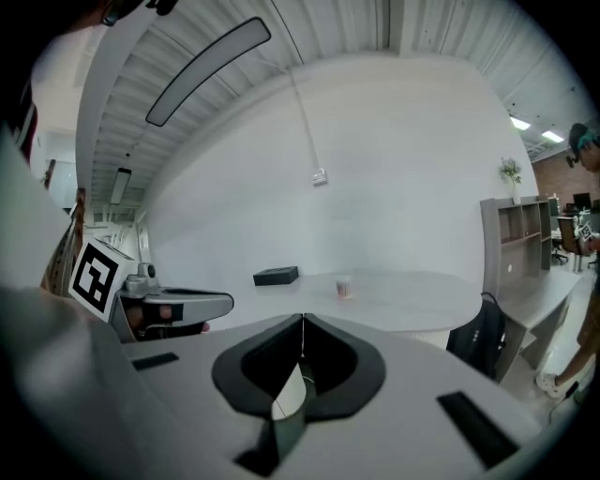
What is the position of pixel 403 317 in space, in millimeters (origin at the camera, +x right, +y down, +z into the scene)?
(251, 187, 281)

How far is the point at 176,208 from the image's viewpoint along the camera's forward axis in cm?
132.9

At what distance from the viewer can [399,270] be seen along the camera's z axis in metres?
0.689

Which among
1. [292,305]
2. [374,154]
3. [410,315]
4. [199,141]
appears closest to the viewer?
[410,315]

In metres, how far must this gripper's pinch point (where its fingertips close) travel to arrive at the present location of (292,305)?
0.426

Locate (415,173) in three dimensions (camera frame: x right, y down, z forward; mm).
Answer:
(627, -376, 613)

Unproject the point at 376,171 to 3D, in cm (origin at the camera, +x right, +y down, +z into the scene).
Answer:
(41.3, -39.4, 68.7)

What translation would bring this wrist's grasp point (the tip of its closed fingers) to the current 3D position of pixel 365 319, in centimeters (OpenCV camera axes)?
(16.9, 14.6, 21.3)

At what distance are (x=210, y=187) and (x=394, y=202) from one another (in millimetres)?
1414

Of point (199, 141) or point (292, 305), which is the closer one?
point (292, 305)

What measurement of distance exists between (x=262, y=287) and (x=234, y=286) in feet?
1.535

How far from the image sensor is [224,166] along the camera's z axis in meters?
1.029

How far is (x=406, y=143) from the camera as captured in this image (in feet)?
1.989

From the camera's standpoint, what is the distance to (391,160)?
65.1 centimetres

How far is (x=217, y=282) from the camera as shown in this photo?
1150 millimetres

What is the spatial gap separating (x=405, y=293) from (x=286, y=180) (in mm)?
858

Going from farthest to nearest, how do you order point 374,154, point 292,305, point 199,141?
point 199,141
point 374,154
point 292,305

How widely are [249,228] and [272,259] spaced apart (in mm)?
280

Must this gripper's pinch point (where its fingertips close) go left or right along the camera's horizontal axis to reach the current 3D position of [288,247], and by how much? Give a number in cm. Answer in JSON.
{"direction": "left", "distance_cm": 8.1}

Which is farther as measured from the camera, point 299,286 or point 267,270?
point 267,270

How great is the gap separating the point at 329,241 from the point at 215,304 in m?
0.722

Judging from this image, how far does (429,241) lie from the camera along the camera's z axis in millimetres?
621

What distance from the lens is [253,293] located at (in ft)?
2.217

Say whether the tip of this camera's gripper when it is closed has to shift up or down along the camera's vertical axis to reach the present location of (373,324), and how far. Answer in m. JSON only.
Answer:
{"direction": "down", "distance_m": 0.145}

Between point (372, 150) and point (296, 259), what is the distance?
79.6 cm

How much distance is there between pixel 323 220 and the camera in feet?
2.653
